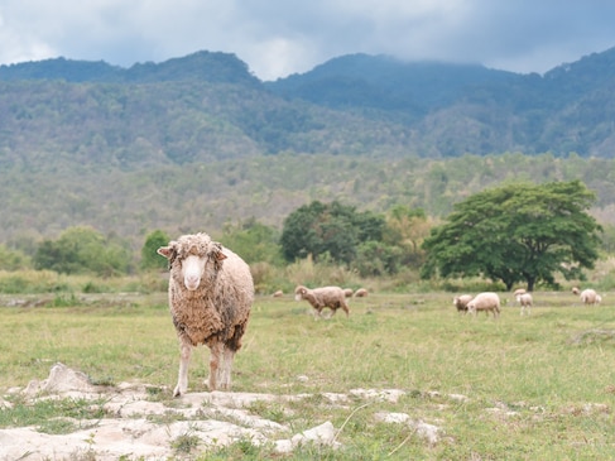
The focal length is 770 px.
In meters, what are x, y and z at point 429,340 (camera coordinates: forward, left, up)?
(18.02, -2.87, -2.58)

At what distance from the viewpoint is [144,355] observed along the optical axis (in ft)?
49.9

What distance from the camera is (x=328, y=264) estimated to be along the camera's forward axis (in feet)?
158

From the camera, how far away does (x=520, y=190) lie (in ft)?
142

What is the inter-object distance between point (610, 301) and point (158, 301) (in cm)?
1858

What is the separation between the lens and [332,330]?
806 inches

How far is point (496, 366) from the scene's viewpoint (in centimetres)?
1363

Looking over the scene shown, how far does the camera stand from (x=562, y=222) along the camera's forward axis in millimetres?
39290

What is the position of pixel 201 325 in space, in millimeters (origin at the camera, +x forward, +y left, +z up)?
(10130, 1394, -1245)

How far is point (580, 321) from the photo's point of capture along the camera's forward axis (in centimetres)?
2182

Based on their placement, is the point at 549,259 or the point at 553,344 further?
the point at 549,259

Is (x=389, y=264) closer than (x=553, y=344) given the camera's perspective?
No

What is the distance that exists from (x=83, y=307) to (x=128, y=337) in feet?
42.4

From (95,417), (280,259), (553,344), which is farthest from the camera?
(280,259)

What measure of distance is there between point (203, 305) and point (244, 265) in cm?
212

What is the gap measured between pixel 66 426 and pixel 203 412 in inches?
54.5

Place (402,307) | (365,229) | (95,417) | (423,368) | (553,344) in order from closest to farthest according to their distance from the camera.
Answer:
1. (95,417)
2. (423,368)
3. (553,344)
4. (402,307)
5. (365,229)

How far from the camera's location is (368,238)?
61178mm

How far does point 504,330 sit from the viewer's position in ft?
64.1

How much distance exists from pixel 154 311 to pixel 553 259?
21.2 meters

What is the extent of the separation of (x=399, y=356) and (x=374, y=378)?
8.73ft

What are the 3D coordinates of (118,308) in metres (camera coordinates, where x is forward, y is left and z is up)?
(29.71, 7.29, -3.02)

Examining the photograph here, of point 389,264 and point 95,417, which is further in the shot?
point 389,264
